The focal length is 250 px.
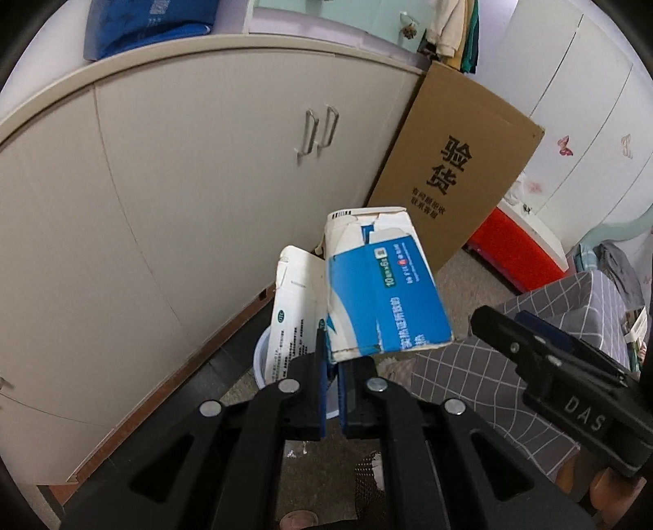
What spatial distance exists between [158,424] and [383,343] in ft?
2.658

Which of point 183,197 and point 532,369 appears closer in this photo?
point 532,369

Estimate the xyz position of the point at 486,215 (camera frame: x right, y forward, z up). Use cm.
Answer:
(59.7, 79.7, 21.5)

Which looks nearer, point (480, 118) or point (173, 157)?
point (173, 157)

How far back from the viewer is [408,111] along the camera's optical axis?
776mm

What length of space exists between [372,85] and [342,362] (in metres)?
0.630

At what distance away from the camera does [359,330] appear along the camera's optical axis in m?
0.097

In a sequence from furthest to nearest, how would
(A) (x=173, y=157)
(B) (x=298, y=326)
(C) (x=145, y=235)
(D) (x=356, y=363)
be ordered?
(C) (x=145, y=235) > (A) (x=173, y=157) > (B) (x=298, y=326) > (D) (x=356, y=363)

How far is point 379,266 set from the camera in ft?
0.386

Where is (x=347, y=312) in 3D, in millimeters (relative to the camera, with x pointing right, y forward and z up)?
(8, 104, -17)

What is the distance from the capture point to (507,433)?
203mm

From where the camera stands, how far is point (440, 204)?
2.886ft

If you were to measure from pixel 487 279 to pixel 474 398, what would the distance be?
120.9cm

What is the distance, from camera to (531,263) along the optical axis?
3.434ft

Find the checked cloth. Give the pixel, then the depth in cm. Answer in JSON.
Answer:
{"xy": [469, 379], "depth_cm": 30.2}

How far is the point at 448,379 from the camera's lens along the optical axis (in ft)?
1.133

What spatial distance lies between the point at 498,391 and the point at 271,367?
11.98 inches

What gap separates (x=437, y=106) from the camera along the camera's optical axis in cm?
65.0

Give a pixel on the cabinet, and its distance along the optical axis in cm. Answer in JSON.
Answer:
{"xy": [196, 212], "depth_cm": 34.3}
